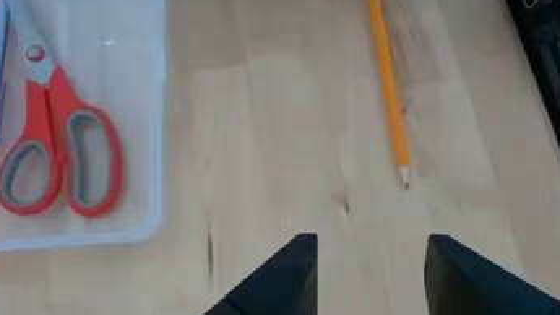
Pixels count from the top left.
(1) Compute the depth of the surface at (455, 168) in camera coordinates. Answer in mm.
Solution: approx. 332 millimetres
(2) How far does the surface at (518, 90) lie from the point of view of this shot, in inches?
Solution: approx. 13.7 inches
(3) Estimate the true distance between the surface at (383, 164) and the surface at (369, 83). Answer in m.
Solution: approx. 0.058 metres
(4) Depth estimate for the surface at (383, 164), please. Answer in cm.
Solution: approx. 33.6 centimetres
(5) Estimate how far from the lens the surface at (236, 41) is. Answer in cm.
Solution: approx. 37.2 centimetres
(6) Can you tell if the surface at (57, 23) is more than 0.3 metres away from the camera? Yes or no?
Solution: yes
